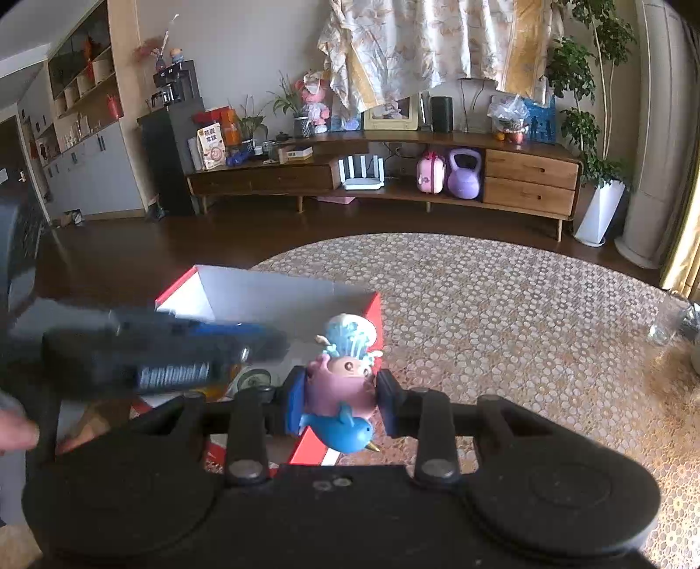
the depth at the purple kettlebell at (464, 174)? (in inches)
Roughly 59.4 in.
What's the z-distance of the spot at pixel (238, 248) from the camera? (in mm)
About 1799 mm.
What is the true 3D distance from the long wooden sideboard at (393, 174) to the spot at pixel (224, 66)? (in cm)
It's about 149.9 cm.
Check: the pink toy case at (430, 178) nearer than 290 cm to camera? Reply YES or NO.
YES
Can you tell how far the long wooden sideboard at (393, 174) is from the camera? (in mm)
It's 1928 mm away.
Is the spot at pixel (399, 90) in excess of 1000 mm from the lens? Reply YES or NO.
YES
